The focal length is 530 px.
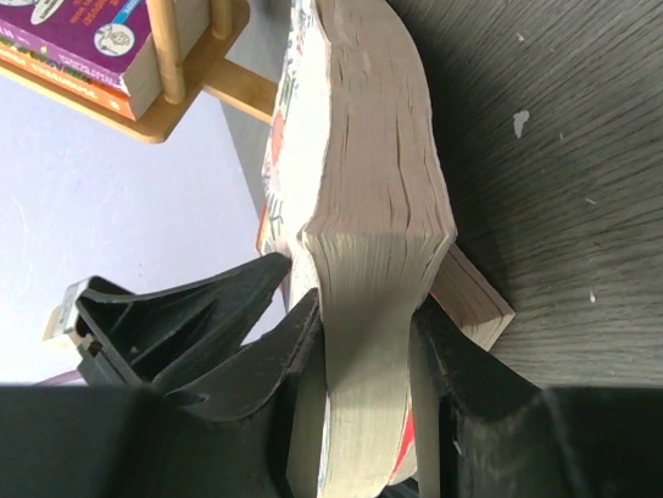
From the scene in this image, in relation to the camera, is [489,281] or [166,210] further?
[166,210]

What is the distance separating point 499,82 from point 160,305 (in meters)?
0.19

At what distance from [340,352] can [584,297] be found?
8.7cm

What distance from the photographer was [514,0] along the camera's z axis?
0.517 ft

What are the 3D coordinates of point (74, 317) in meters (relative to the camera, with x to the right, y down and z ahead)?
(-0.137, 0.037, 0.298)

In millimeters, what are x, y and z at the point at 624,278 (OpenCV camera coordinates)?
(87, 9, 148)

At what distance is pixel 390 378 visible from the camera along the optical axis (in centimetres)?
14.4

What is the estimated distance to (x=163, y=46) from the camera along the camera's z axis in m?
0.31

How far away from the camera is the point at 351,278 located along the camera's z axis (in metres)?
0.13

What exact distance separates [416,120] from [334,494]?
11.7cm

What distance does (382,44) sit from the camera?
0.566 feet

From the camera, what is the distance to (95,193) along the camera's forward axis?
781 millimetres

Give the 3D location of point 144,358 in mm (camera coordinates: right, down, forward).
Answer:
(-82, 48, 242)

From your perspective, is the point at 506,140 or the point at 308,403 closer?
the point at 308,403

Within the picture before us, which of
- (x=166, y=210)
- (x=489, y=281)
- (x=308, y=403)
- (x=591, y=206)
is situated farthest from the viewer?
(x=166, y=210)

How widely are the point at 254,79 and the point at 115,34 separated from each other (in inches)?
4.43

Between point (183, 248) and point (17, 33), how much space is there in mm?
502

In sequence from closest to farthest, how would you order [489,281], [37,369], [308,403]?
[308,403], [489,281], [37,369]

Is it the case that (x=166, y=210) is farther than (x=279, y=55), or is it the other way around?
(x=166, y=210)

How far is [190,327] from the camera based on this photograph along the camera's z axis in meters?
0.25

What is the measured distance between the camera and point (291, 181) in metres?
0.21

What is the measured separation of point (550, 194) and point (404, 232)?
7.2cm

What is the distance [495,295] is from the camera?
215 mm
